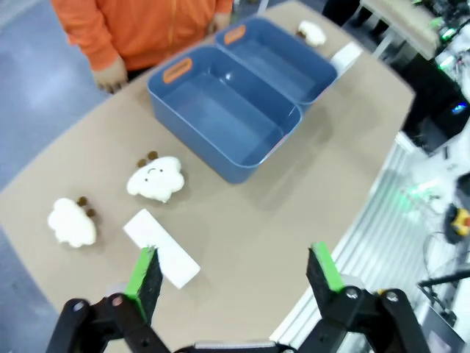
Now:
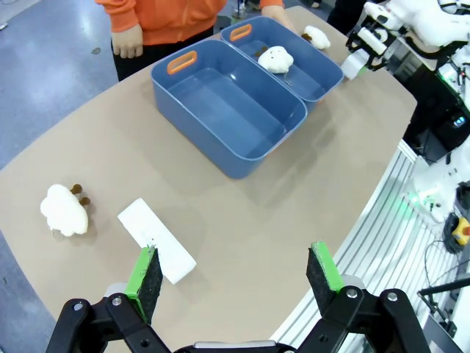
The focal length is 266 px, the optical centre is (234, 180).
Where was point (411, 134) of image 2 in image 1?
[410, 123]
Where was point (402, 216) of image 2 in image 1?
[401, 209]
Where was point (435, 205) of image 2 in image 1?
[434, 197]
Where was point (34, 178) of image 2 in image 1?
[40, 192]
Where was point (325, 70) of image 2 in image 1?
[319, 69]
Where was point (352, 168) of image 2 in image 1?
[348, 166]
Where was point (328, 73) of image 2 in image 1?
[322, 71]
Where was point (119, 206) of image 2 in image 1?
[124, 216]
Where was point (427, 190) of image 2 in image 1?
[426, 182]
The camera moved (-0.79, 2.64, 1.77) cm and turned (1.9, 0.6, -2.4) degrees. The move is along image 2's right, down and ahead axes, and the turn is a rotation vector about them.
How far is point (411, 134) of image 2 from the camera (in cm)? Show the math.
Same point in image 1: (410, 123)
Lens distortion: too large to triangulate
Depth ~ 166.7 cm
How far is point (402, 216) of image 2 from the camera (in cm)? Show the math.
Same point in image 1: (401, 209)
Lens distortion: too large to triangulate
Depth ~ 75.1 cm
